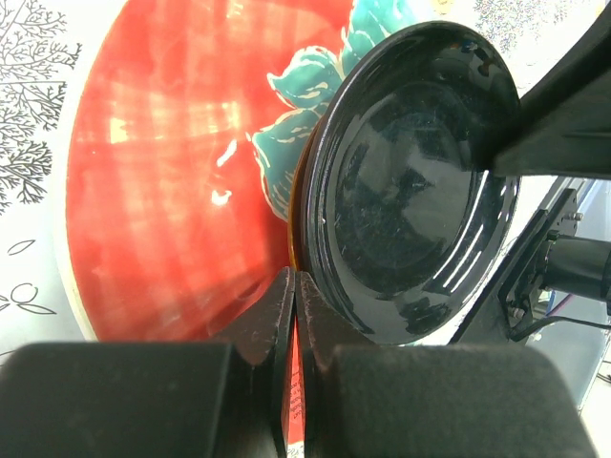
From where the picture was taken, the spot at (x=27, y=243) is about 11.5 cm away.
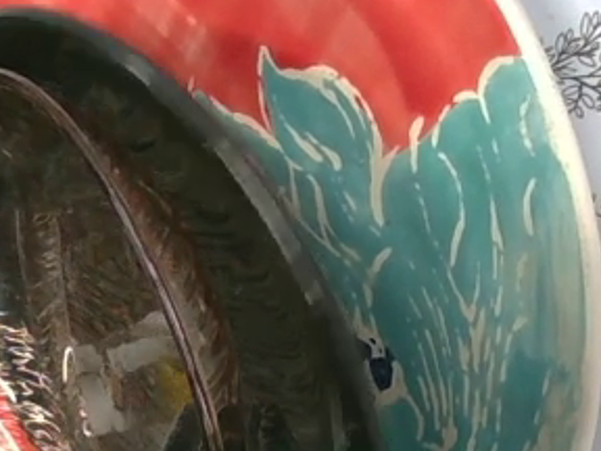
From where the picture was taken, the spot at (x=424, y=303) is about 17.1 cm away.
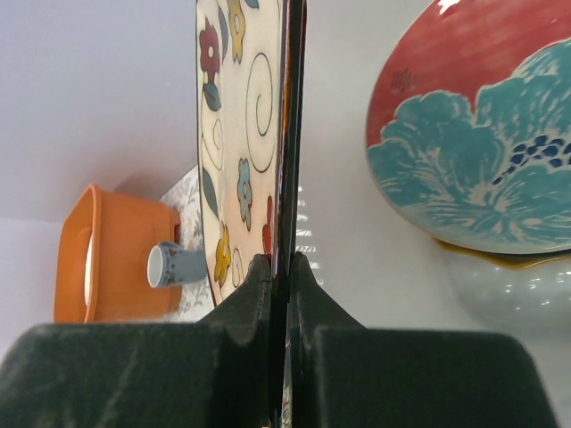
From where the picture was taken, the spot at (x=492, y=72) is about 23.8 cm away.
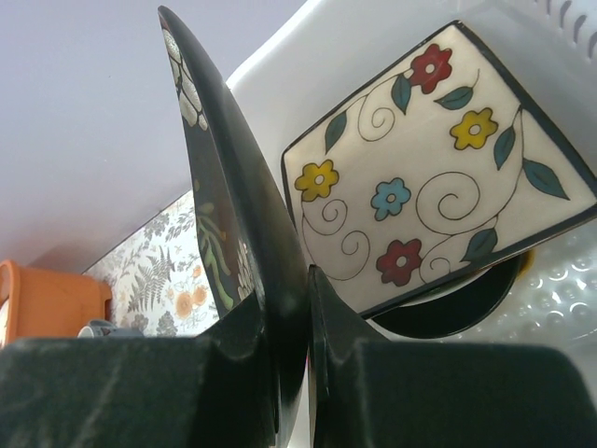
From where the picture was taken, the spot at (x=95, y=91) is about 40.6 cm away.
